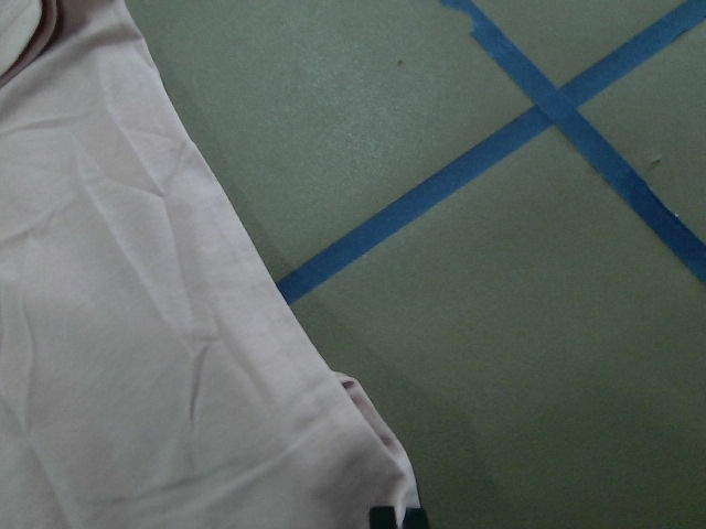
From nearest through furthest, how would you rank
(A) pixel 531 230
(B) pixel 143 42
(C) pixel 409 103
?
(A) pixel 531 230, (C) pixel 409 103, (B) pixel 143 42

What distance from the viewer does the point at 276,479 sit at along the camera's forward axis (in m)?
0.16

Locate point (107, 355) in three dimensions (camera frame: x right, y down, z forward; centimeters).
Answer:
(-8.6, 3.2, 17.8)

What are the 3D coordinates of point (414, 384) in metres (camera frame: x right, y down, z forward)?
(0.020, 0.040, 0.169)

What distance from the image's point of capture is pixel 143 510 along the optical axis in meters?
0.17

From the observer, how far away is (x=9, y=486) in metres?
0.18

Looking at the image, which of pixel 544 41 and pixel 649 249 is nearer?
pixel 649 249

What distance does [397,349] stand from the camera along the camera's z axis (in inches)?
6.80

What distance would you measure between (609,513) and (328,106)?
0.17m

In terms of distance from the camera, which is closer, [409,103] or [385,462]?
[385,462]

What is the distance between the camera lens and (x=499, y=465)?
0.16 m

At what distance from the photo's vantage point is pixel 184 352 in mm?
173

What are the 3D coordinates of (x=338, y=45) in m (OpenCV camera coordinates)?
(-0.007, -0.089, 0.209)

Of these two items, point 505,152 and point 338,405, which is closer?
point 338,405

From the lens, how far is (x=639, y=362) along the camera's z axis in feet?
0.53

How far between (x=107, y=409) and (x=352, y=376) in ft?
0.28

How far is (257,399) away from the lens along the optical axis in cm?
16.5

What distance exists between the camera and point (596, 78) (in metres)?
0.19

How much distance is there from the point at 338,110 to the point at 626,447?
15.4cm

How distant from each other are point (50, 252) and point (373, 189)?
0.418 feet

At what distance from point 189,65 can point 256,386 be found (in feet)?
0.46

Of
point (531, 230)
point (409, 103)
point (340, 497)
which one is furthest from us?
point (409, 103)

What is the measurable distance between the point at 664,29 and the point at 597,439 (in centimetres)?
15.1
